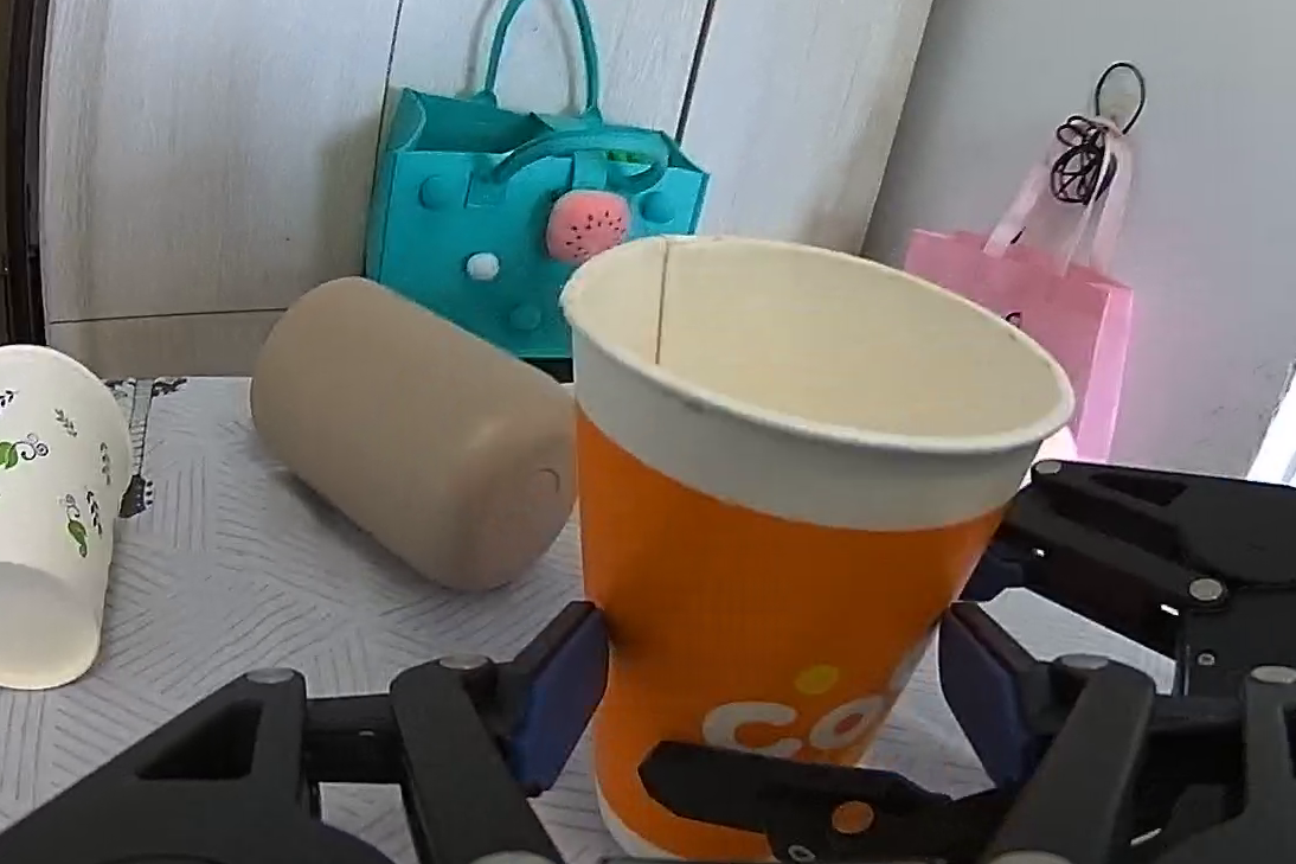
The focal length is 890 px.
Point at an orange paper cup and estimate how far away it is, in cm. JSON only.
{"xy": [810, 437], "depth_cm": 11.3}
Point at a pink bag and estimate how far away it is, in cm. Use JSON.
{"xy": [1053, 288], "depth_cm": 91.4}
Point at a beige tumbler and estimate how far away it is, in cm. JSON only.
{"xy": [409, 422], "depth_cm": 24.8}
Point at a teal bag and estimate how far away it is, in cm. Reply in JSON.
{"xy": [468, 186], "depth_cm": 67.5}
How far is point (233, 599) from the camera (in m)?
0.233
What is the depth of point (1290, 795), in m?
0.063
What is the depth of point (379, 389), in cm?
25.5
